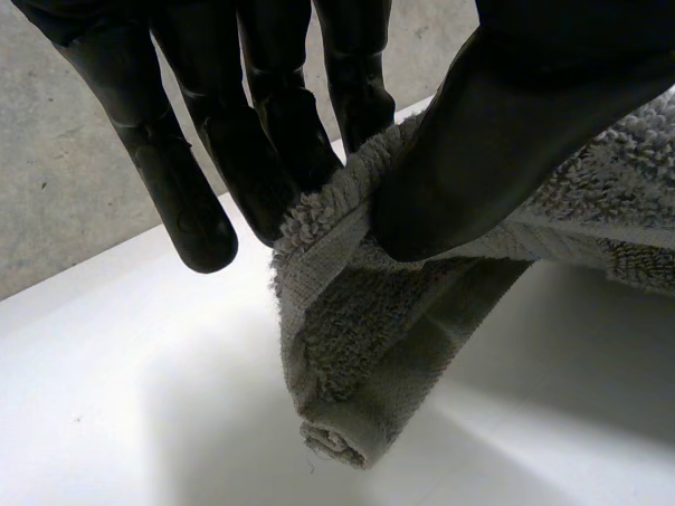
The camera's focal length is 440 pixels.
1. What is the depth value of point (110, 199)? [m] Format: JSON
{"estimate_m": 0.55}
2. If I'm looking through this camera, how far away is point (146, 245)? [m] Format: JSON
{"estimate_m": 0.51}
3. Give the depth of point (417, 80) relative to the camera. [m] Format: JSON
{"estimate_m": 0.77}
4. Which would the camera see as farther away: point (131, 238) or point (174, 175)? Format: JSON
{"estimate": "point (131, 238)"}
